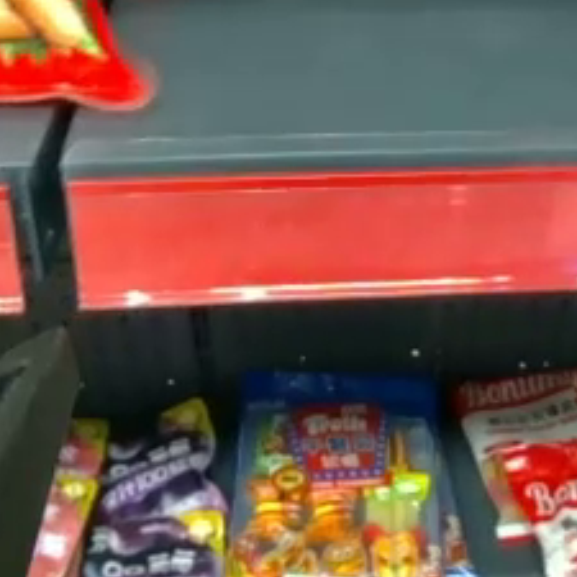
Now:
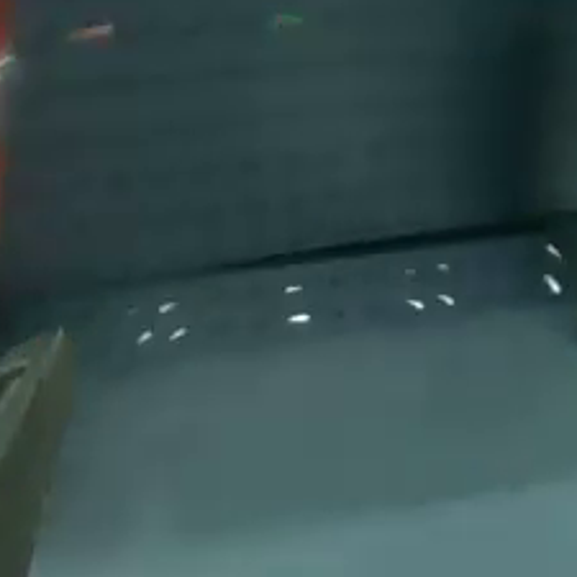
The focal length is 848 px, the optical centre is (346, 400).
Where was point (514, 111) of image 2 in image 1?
out of view
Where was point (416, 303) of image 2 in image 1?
out of view
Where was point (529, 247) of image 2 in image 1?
out of view
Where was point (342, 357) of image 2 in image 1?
out of view
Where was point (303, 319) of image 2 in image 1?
out of view
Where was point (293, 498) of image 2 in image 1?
out of view
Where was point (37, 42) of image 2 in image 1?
out of view
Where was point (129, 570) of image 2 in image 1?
[275, 8]
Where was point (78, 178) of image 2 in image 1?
out of view
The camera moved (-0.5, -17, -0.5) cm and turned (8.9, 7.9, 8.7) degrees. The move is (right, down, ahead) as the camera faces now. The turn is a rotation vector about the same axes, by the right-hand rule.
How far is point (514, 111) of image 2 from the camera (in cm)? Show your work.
Same point in image 1: out of view, so can't triangulate
Depth by eye ≈ 48.2 cm
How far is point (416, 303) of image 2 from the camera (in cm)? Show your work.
Same point in image 1: out of view, so can't triangulate
Depth by eye ≈ 51.8 cm
